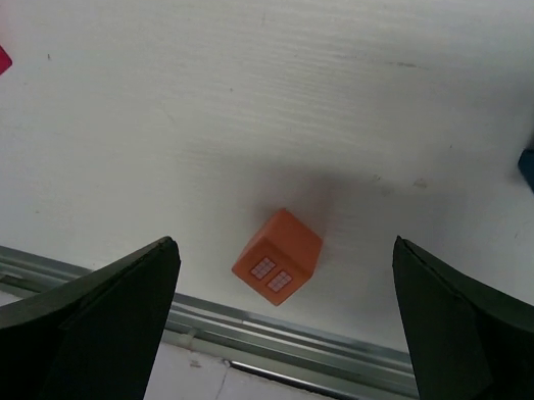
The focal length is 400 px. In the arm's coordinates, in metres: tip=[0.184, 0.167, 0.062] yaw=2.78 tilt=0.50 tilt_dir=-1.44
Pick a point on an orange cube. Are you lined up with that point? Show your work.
Orange cube: at (278, 260)
Going straight down, the gripper lands at: (316, 191)
Offset right in the image ≈ -0.010 m
Offset up in the image ≈ -0.023 m
Image right, in the arm's axes = (cos(yaw), sin(yaw)) = (cos(2.78), sin(2.78)) = (-0.935, 0.354)
Image up, in the arm's axes = (-sin(yaw), cos(yaw)) = (-0.354, -0.935)
Move = offset right · image right + offset up · image up = -0.010 · (-0.935, 0.354) + (-0.023) · (-0.354, -0.935) = (0.017, 0.018) m
New position = tip + move = (0.184, 0.167) + (0.017, 0.018) = (0.201, 0.185) m
Length of the move = √(0.017² + 0.018²) = 0.025 m
Lined up (within 0.02 m)? 0.025 ≥ 0.02, so no
